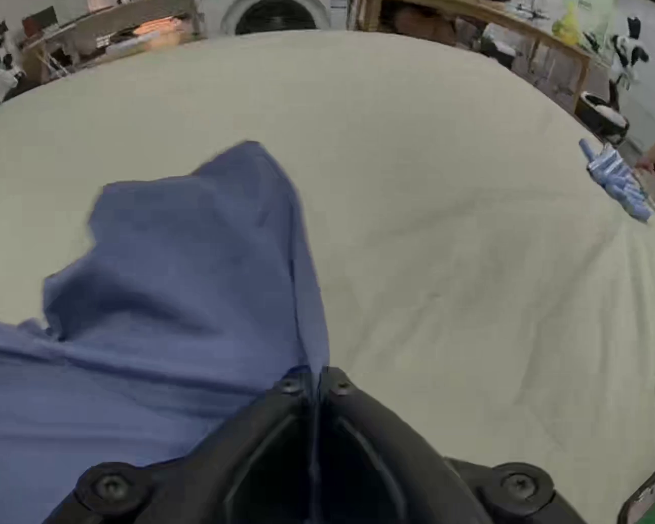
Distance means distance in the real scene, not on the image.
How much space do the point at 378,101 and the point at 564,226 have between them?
25.2cm

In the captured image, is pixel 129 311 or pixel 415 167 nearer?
pixel 129 311

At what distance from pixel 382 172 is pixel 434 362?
0.153m

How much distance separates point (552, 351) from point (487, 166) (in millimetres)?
186

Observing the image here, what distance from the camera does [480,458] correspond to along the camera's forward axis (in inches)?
4.23

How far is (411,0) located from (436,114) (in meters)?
1.082

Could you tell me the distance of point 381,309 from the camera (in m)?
0.154

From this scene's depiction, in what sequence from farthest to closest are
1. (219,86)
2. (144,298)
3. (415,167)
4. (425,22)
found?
(425,22) → (219,86) → (415,167) → (144,298)

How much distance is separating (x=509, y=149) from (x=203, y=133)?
1.116 feet

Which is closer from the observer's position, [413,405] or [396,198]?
[413,405]

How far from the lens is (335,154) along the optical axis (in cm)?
23.6

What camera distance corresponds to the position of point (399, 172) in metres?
0.228

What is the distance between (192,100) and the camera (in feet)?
0.981

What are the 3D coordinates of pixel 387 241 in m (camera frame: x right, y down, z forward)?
(0.039, -0.013, 0.182)

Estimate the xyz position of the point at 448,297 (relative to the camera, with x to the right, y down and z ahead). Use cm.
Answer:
(7.1, 2.1, 16.0)

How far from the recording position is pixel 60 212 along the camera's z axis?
0.579 ft

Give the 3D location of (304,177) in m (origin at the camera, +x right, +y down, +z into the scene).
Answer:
(-0.018, -0.065, 0.214)

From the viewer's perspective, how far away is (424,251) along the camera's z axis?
0.588 ft

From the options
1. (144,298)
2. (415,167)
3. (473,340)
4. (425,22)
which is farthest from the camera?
(425,22)

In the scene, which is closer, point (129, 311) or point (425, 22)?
point (129, 311)

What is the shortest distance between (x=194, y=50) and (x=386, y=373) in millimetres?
716

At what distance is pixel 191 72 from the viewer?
37.6cm

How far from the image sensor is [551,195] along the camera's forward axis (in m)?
0.235
